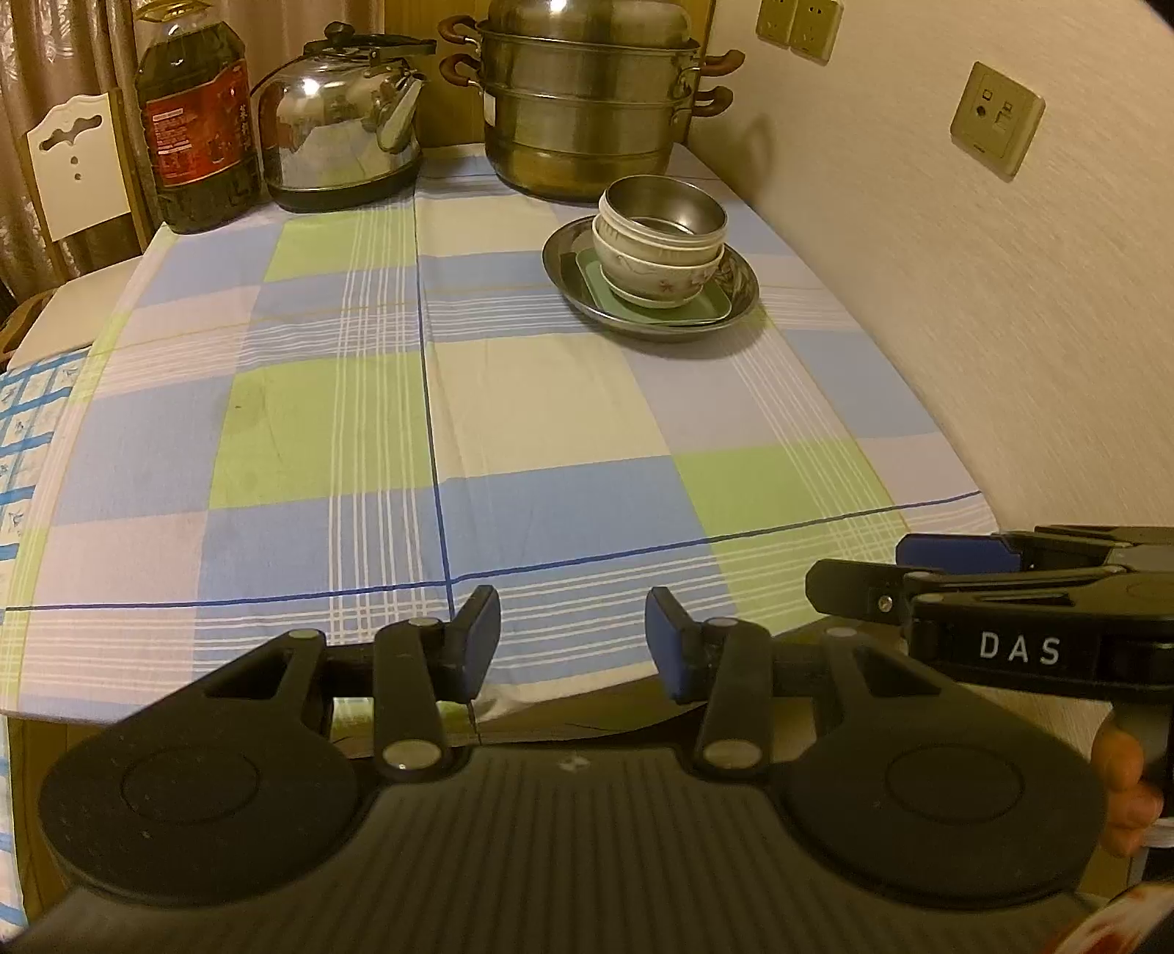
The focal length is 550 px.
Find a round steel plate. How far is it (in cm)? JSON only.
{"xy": [742, 290], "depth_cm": 50.2}
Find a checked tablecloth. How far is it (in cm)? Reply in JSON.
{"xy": [514, 412], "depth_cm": 40.9}
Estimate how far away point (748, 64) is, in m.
0.612
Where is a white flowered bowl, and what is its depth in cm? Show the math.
Pixel: (657, 276)
Edges: (598, 258), (708, 280)
Size in the image = √((708 − 598)² + (280 − 258)²) = 112 px
Actual size ≈ 10.2 cm
Distance from the camera = focal length × actual size / size in the image = 550 × 10.2 / 112 = 50.1 cm
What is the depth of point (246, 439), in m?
0.364
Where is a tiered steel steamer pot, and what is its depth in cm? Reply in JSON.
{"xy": [588, 103], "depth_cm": 53.3}
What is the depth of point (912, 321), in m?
0.486
